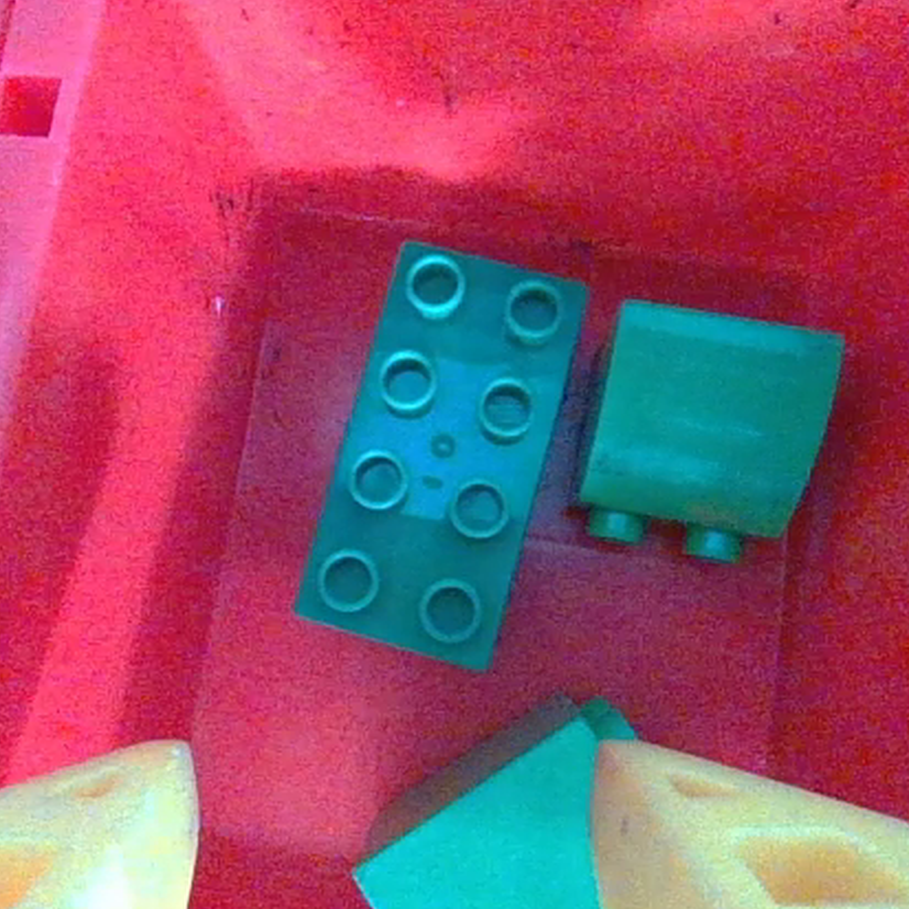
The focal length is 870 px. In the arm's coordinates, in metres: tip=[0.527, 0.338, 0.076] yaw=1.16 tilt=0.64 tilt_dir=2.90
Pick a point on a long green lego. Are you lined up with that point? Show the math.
Long green lego: at (478, 879)
Where the gripper would land if lowered vertically: (430, 723)
Offset right in the picture: about 0.009 m
Offset up in the picture: about -0.017 m
Picture right, in the arm's axes = (cos(yaw), sin(yaw)) = (cos(1.16), sin(1.16)) = (0.399, 0.917)
Picture up, in the arm's axes = (-sin(yaw), cos(yaw)) = (-0.917, 0.399)
Move = offset right * picture right + offset up * picture up = 0.009 * (0.399, 0.917) + (-0.017) * (-0.917, 0.399) = (0.019, 0.001) m
New position = tip + move = (0.527, 0.338) + (0.019, 0.001) = (0.546, 0.339) m
Length of the move = sqrt(0.019^2 + 0.001^2) = 0.019 m
Lined up (within 0.02 m)? 0.019 < 0.02, so yes
